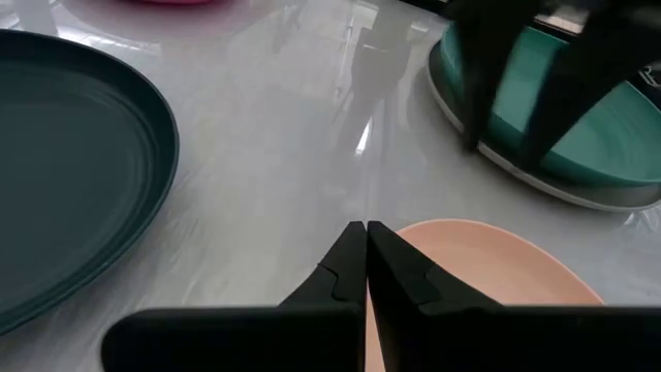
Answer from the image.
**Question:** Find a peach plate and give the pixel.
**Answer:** <496, 270>

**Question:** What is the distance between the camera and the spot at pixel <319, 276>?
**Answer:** 3 inches from the camera.

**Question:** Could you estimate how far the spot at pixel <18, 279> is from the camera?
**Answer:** Roughly 6 inches from the viewpoint.

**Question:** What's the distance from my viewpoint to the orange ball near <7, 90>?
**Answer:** This image doesn't seem to have an orange ball in it.

